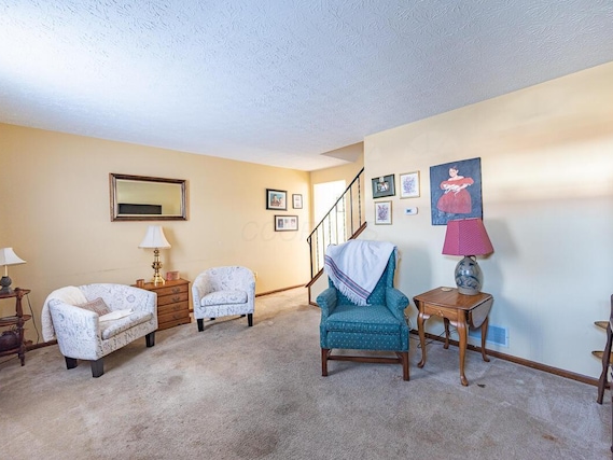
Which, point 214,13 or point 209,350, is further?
point 209,350

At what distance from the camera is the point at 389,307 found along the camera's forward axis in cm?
265

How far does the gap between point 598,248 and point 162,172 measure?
15.7 feet

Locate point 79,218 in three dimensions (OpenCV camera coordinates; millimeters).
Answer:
(-2729, -143, 3446)

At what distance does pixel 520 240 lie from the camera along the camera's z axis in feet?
8.16

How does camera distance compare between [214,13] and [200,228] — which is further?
[200,228]

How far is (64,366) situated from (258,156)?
3.49m

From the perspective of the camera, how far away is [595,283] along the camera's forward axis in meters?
2.13

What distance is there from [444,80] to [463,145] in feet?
2.64

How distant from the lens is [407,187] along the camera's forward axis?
3292 millimetres

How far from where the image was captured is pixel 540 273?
238 centimetres

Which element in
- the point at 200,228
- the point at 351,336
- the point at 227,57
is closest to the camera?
the point at 227,57

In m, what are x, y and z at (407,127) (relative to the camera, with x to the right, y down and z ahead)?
(1.17, -1.18, 3.28)

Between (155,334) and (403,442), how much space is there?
2.98m

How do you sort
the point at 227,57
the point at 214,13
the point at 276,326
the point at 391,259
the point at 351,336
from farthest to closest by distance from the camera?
1. the point at 276,326
2. the point at 391,259
3. the point at 351,336
4. the point at 227,57
5. the point at 214,13

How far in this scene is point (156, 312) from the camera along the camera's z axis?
3.27 m

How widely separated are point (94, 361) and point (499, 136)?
4072 millimetres

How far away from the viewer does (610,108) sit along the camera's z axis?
205 cm

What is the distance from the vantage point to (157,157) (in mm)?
4051

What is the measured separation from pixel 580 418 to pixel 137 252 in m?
4.61

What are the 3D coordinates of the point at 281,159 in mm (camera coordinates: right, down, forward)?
(-427, -1211, 4922)

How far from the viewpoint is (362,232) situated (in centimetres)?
383

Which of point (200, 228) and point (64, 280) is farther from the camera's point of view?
point (200, 228)
